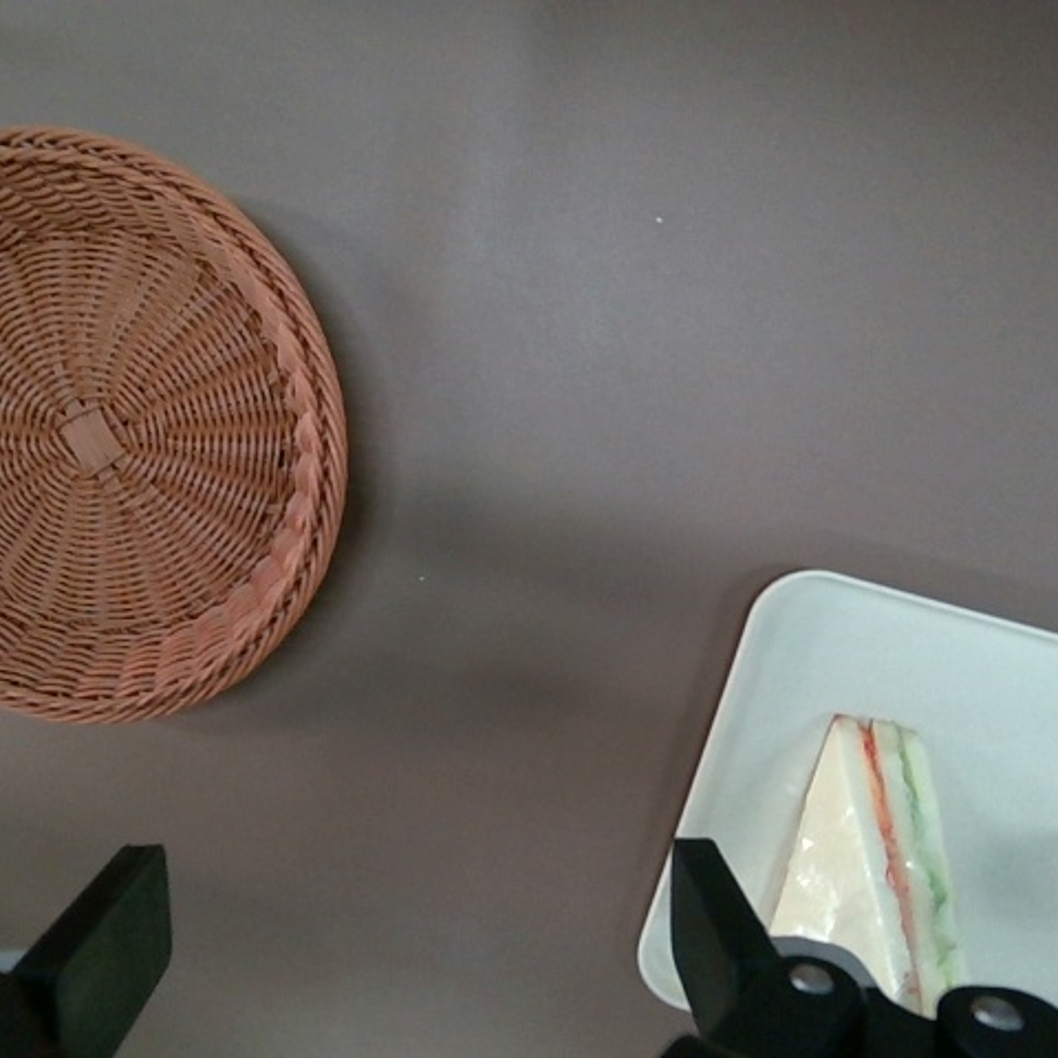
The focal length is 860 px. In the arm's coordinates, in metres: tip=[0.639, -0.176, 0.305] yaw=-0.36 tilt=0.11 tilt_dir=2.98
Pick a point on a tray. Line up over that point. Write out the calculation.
Tray: pixel (1048, 728)
Where the gripper would land: (514, 532)
Error right in the image ~ 0.282 m
Error up in the image ~ -0.101 m
Image right, in the arm's axes = (cos(yaw), sin(yaw)) = (cos(-0.36), sin(-0.36)) = (0.936, -0.352)
Image up, in the arm's axes = (-sin(yaw), cos(yaw)) = (0.352, 0.936)
Move = error right * image right + error up * image up = 0.282 * (0.936, -0.352) + (-0.101) * (0.352, 0.936) = (0.228, -0.194) m
New position = tip + move = (0.639, -0.176) + (0.228, -0.194) = (0.867, -0.370) m
Length of the move = sqrt(0.228**2 + (-0.194)**2) = 0.299 m
Lined up before moving (within 0.02 m)? 0.299 >= 0.02, so no
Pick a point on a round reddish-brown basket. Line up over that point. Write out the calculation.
Round reddish-brown basket: pixel (67, 413)
Where the gripper would land: (514, 532)
Error right in the image ~ -0.245 m
Error up in the image ~ 0.066 m
Image right, in the arm's axes = (cos(yaw), sin(yaw)) = (cos(-0.36), sin(-0.36)) = (0.936, -0.352)
Image up, in the arm's axes = (-sin(yaw), cos(yaw)) = (0.352, 0.936)
Move = error right * image right + error up * image up = -0.245 * (0.936, -0.352) + 0.066 * (0.352, 0.936) = (-0.206, 0.148) m
New position = tip + move = (0.639, -0.176) + (-0.206, 0.148) = (0.433, -0.028) m
Length of the move = sqrt((-0.206)**2 + 0.148**2) = 0.254 m
Lined up before moving (within 0.02 m)? 0.254 >= 0.02, so no
